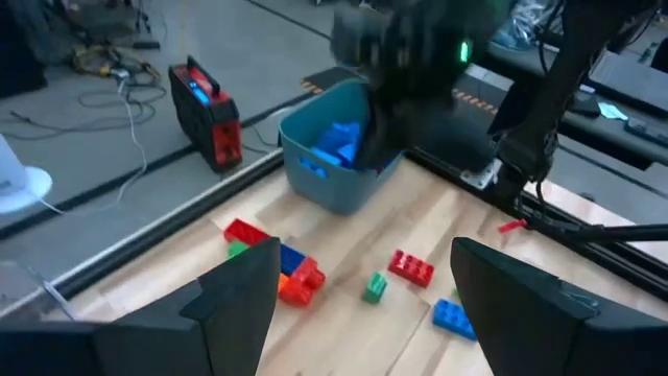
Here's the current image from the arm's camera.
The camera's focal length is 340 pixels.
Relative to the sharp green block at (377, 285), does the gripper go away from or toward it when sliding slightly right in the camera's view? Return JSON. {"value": "toward"}
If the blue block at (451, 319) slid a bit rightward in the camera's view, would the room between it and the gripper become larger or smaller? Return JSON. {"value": "larger"}
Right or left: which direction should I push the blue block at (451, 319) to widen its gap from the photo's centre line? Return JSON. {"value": "right"}
